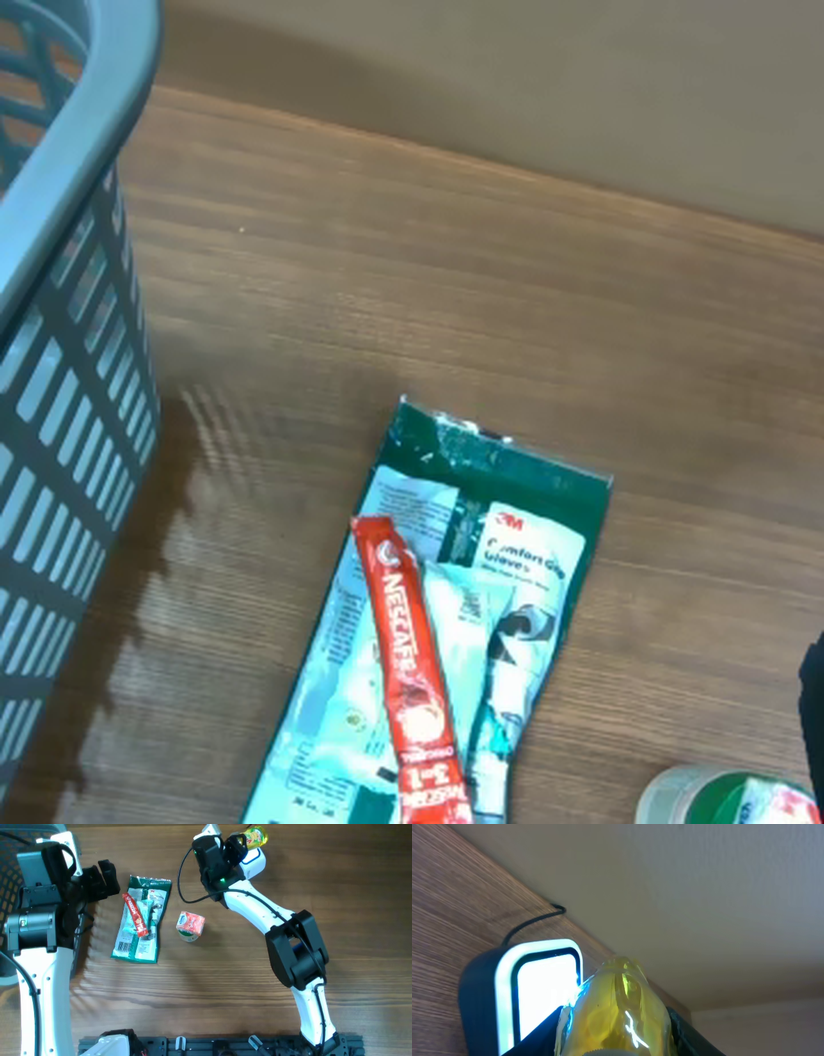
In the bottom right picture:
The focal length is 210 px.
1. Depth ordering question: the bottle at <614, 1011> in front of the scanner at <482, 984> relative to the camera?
yes
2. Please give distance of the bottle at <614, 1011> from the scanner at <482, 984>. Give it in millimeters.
111 millimeters
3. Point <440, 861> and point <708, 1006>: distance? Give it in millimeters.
751 millimeters
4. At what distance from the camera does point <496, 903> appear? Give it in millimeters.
239 millimeters
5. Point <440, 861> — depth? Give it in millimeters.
201 millimeters
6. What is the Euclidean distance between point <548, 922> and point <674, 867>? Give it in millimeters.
185 millimeters
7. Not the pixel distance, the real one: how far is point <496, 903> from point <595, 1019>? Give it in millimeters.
223 millimeters
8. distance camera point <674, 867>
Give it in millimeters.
249 millimeters
